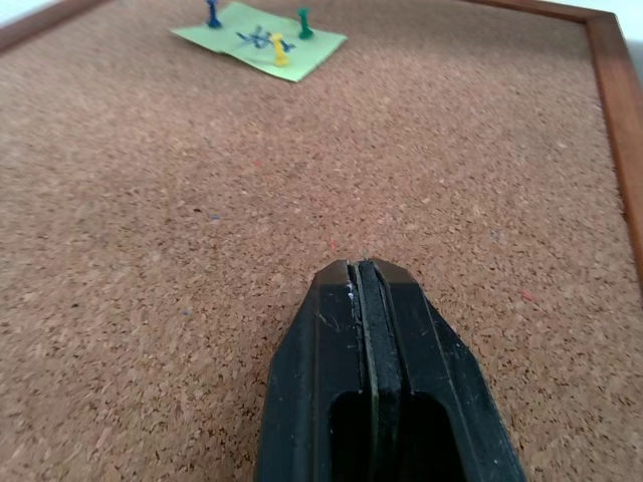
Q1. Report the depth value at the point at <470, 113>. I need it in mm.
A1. It's 166 mm away.

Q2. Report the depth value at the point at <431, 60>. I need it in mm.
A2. It's 195 mm away.

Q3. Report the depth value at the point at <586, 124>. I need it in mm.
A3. It's 166 mm away.

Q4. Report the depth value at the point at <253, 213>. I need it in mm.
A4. It's 124 mm away.

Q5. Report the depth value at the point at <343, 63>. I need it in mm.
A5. It's 189 mm away.

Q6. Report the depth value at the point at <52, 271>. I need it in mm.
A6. It's 107 mm away.

